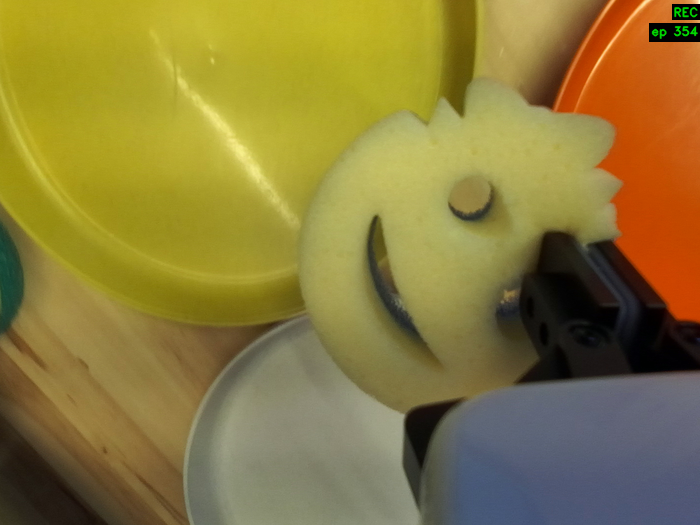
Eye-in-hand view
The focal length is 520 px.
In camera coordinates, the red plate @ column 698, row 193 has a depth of 9.8 in.
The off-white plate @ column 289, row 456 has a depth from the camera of 12.5 in.
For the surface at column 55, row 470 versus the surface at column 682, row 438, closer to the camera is the surface at column 682, row 438.
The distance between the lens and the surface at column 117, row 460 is 13.2 in.
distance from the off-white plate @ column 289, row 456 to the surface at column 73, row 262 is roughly 6.5 in
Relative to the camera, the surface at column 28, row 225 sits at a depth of 10.8 in.
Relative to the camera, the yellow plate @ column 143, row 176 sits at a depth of 10.9 in.
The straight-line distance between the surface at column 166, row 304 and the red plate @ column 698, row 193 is 10.9 in.
